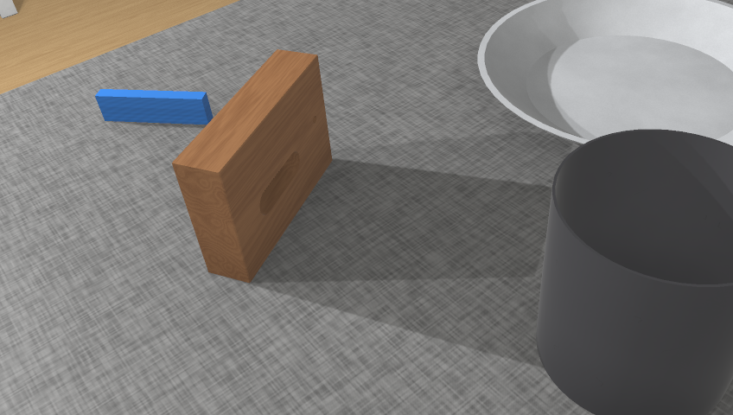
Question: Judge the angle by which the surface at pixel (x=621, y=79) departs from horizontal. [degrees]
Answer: 0 deg.

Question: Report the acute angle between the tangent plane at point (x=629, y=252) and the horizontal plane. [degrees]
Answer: 89 deg.

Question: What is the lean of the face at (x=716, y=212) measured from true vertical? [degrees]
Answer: 1 deg.

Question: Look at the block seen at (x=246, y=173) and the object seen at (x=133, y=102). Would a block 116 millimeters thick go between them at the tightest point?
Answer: No.

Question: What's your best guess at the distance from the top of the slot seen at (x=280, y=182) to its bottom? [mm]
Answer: 10 millimeters.

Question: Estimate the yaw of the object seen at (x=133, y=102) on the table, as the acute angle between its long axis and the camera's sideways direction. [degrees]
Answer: 10 deg.

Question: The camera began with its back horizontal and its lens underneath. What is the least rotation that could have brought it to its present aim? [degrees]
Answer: 48 deg.

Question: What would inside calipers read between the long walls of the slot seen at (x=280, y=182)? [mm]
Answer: 14 millimeters.

